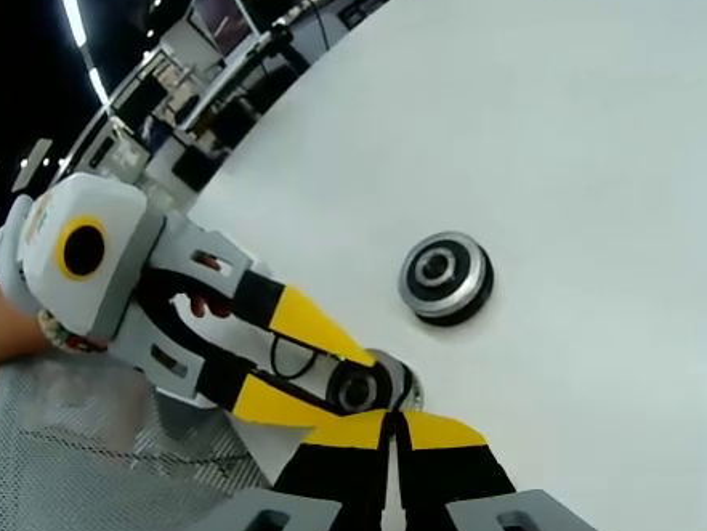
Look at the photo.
Question: How far away does the surface at (x=451, y=422) sit from the point where this was shot?
1: 0.049 m
2: 0.090 m
3: 0.027 m
Answer: 2

Question: How far away does the surface at (x=406, y=108) sit from the point where this was shot?
1: 0.188 m
2: 0.279 m
Answer: 2

Question: How far away does the surface at (x=659, y=108) sit from the point where this was shot?
1: 0.039 m
2: 0.069 m
3: 0.120 m
Answer: 3

Question: How far away does the surface at (x=124, y=106) sit from the point where this was shot?
1: 3.603 m
2: 2.563 m
3: 5.066 m
Answer: 2

Question: How far away does the surface at (x=116, y=336) sit from the point where this was shot?
1: 0.304 m
2: 0.030 m
3: 0.140 m
4: 0.064 m
Answer: 3

Question: How far away does the surface at (x=637, y=53) sit from the point where this was shot?
1: 0.144 m
2: 0.298 m
3: 0.617 m
Answer: 1

Question: How far from the surface at (x=116, y=336) is the surface at (x=659, y=108)?
1: 0.842 m
2: 0.523 m
3: 0.202 m
4: 0.325 m
Answer: 4

Question: Estimate the distance that separates the surface at (x=637, y=53) and the surface at (x=406, y=108).
1: 0.106 m
2: 0.208 m
Answer: 2

